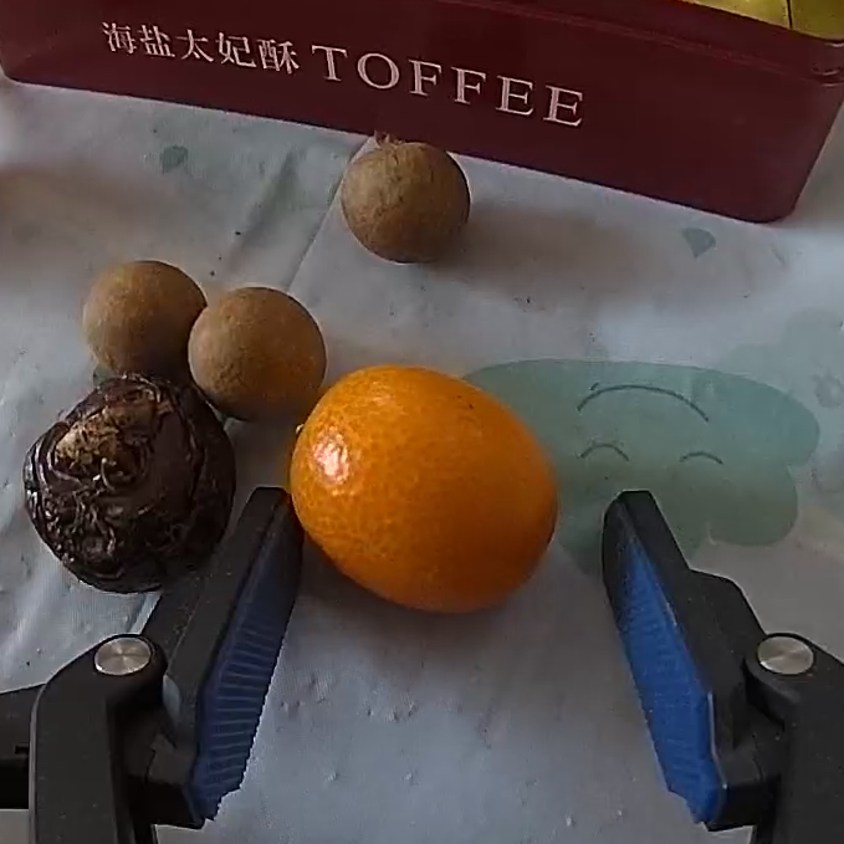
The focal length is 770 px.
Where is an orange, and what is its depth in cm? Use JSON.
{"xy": [424, 487], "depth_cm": 10.0}
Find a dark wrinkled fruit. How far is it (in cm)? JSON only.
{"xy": [133, 476], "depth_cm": 10.8}
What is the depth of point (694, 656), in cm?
7.6
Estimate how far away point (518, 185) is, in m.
0.170
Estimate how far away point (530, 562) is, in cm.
10.6
